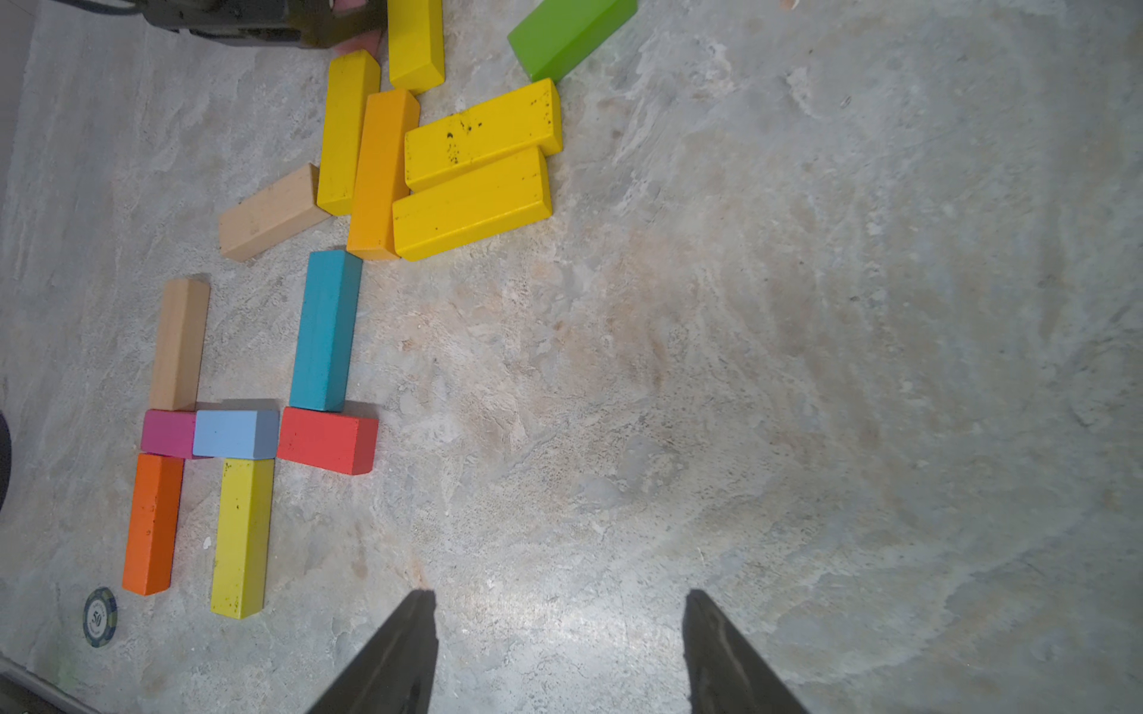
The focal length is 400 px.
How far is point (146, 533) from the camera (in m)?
0.28
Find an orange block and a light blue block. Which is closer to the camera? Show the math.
Orange block: pixel (161, 469), depth ≈ 28.3 cm
Light blue block: pixel (335, 269), depth ≈ 24.1 cm
Compare the depths: 24.1 < 28.3
Closer to the camera: light blue block
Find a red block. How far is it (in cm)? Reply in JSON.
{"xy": [331, 442], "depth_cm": 22.8}
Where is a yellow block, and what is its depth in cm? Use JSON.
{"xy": [497, 199], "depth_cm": 20.5}
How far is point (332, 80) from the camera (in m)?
0.26
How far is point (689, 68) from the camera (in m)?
0.19
